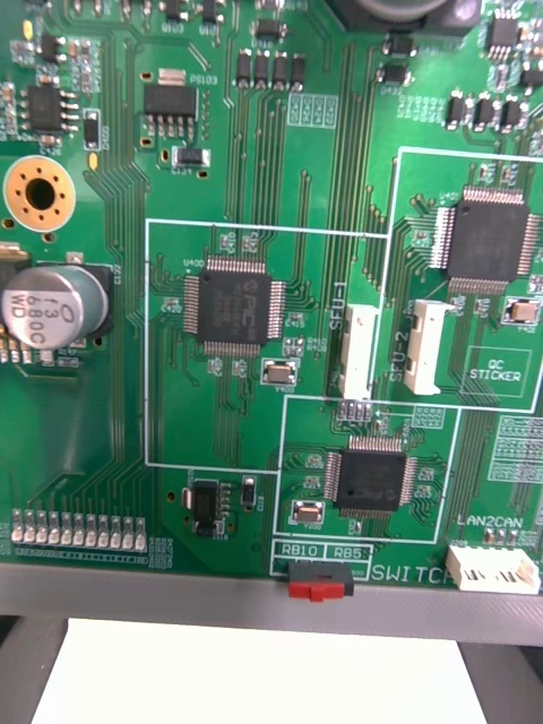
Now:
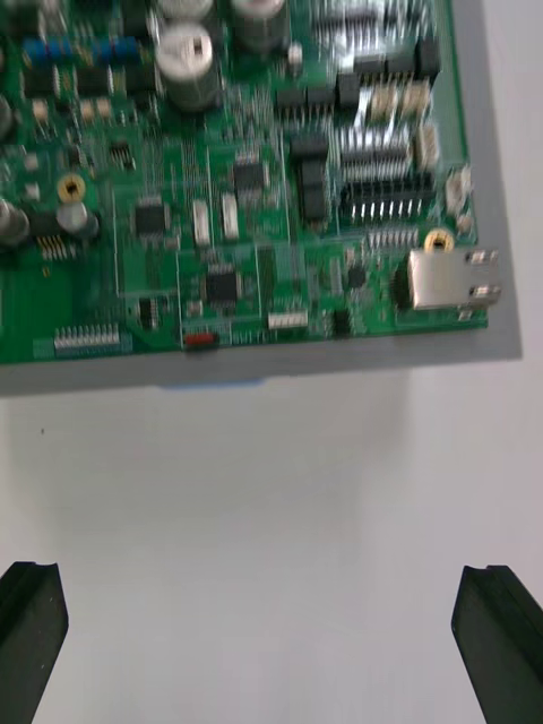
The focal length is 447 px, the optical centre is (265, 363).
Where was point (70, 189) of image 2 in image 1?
[37, 198]
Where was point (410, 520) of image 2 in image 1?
hidden
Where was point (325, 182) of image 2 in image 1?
out of view
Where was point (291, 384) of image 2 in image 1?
hidden
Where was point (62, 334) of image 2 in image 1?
[28, 520]
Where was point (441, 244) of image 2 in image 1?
out of view
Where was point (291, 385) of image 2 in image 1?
hidden
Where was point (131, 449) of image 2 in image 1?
hidden
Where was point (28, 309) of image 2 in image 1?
out of view
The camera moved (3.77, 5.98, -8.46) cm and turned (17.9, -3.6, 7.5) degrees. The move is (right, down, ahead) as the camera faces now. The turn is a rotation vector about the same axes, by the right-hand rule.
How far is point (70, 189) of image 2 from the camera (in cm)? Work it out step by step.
Same point in image 1: (37, 198)
Lens distortion: small
Without the rotation = (37, 198) rotated by (-17.9, 3.6, -7.5) degrees = (73, 373)
Parallax in y = 373 - 189 = 184 px
Pixels from centre = 373 - 363 = 10 px
Depth = (focal length * move down - pixels from centre * move ahead) / parallax = (447 * 5.98 - 10 * (-8.46)) / 184 = (2673.06 - (-84.6)) / 184 = 2757.66 / 184 = 15.0 cm
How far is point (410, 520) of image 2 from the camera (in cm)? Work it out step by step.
Same point in image 1: hidden, so can't triangulate
Depth: about 27.5 cm
